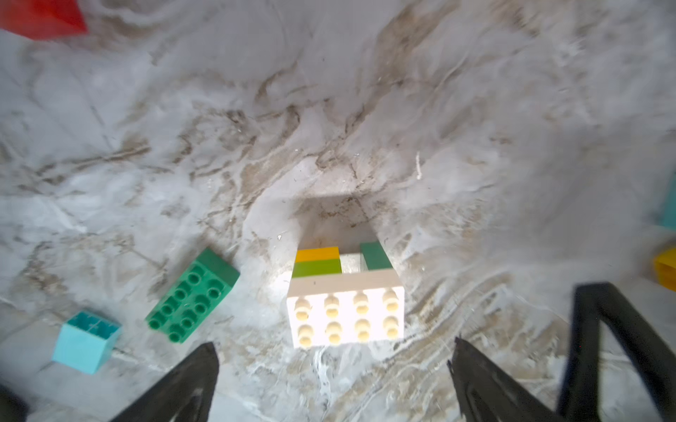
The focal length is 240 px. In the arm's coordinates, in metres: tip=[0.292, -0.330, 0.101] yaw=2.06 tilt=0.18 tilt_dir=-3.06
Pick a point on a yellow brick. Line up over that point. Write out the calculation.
Yellow brick: at (322, 254)
Spot straight below the gripper: (330, 303)
Offset right in the picture ≈ -0.003 m
Offset up in the picture ≈ 0.005 m
Picture right, in the arm's axes = (cos(yaw), sin(yaw)) = (cos(2.06), sin(2.06)) = (-0.470, 0.883)
Picture up, in the arm's axes = (-sin(yaw), cos(yaw)) = (-0.883, -0.470)
Move = offset right × picture right + offset up × picture up = -0.003 × (-0.470, 0.883) + 0.005 × (-0.883, -0.470) = (-0.003, -0.005) m
New position = tip + move = (0.292, -0.330) + (-0.003, -0.005) = (0.289, -0.335) m
Distance to move = √((-0.003)² + (-0.005)²) = 0.006 m
Lined up to begin with (within 0.02 m)? 0.006 < 0.02, so yes
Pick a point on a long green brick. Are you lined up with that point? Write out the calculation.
Long green brick: at (205, 283)
Spot straight below the gripper: (330, 303)
Offset right in the picture ≈ -0.084 m
Offset up in the picture ≈ -0.012 m, after correcting for the viewing angle (in raw pixels, the point is above the landing spot)
Picture right, in the arm's axes = (cos(yaw), sin(yaw)) = (cos(2.06), sin(2.06)) = (-0.470, 0.883)
Picture up, in the arm's axes = (-sin(yaw), cos(yaw)) = (-0.883, -0.470)
Move = offset right × picture right + offset up × picture up = -0.084 × (-0.470, 0.883) + (-0.012) × (-0.883, -0.470) = (0.050, -0.069) m
New position = tip + move = (0.292, -0.330) + (0.050, -0.069) = (0.342, -0.399) m
Distance to move = √(0.050² + (-0.069)²) = 0.085 m
Lined up (within 0.02 m)? 0.085 ≥ 0.02, so no
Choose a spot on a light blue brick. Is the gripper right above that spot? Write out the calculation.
Light blue brick: at (88, 336)
Spot straight below the gripper: (330, 303)
Offset right in the picture ≈ -0.181 m
Offset up in the picture ≈ -0.054 m
Picture right, in the arm's axes = (cos(yaw), sin(yaw)) = (cos(2.06), sin(2.06)) = (-0.470, 0.883)
Picture up, in the arm's axes = (-sin(yaw), cos(yaw)) = (-0.883, -0.470)
Move = offset right × picture right + offset up × picture up = -0.181 × (-0.470, 0.883) + (-0.054) × (-0.883, -0.470) = (0.133, -0.134) m
New position = tip + move = (0.292, -0.330) + (0.133, -0.134) = (0.425, -0.464) m
Distance to move = √(0.133² + (-0.134)²) = 0.189 m
Lined up (within 0.02 m)? 0.189 ≥ 0.02, so no
